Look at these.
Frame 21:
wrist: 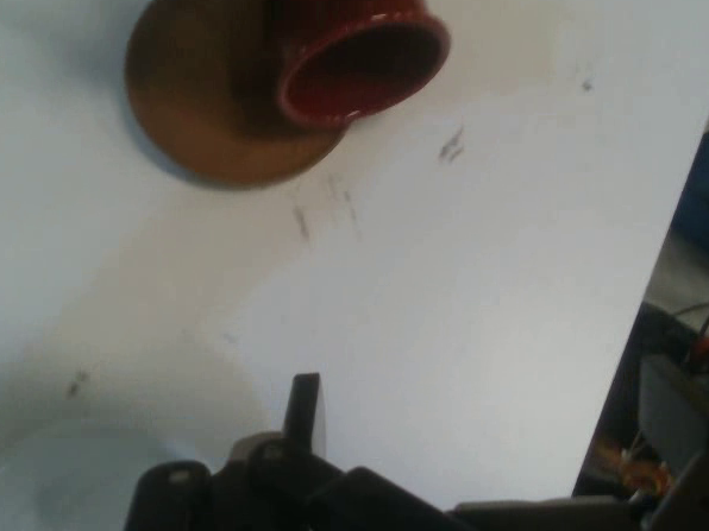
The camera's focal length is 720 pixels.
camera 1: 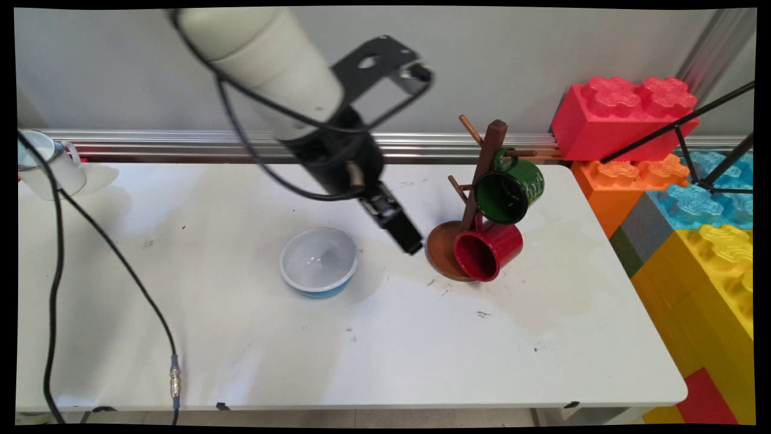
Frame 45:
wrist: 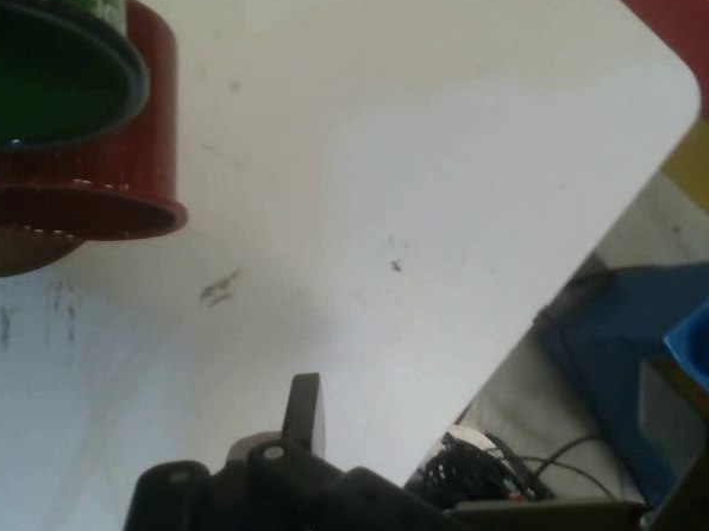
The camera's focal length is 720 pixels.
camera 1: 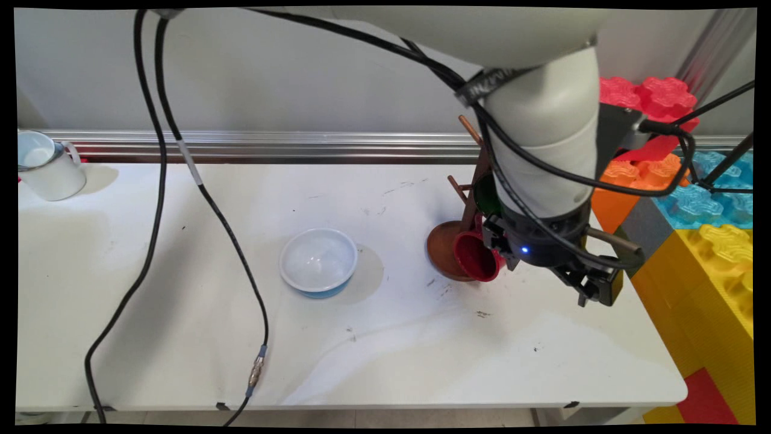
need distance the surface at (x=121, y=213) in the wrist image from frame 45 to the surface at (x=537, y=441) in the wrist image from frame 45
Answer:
Somewhere around 34 inches.
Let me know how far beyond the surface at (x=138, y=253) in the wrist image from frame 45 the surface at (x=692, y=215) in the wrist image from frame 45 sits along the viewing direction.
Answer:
Around 30 inches, I think.
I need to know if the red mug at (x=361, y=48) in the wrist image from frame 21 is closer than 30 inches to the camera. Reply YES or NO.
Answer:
YES
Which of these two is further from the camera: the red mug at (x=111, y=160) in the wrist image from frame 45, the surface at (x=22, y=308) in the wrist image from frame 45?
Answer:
I'd go with the surface at (x=22, y=308) in the wrist image from frame 45.
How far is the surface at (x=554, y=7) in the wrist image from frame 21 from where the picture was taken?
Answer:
The surface at (x=554, y=7) in the wrist image from frame 21 sits about 20 inches away.
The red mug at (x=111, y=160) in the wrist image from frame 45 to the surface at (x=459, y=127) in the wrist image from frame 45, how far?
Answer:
approx 9 inches
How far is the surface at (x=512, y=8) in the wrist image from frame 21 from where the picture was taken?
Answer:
20 inches, roughly.
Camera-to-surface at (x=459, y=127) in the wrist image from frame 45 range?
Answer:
Its depth is about 18 inches.
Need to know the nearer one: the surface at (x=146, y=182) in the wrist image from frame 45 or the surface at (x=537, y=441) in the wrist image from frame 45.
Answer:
Looks like the surface at (x=146, y=182) in the wrist image from frame 45.
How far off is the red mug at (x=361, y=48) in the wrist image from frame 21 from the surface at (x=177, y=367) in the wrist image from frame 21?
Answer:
Estimated: 9 inches.
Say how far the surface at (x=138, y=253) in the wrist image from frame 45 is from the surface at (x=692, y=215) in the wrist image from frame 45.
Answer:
Around 40 inches, point to point.
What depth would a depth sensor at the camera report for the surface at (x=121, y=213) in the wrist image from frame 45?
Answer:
Close to 14 inches.
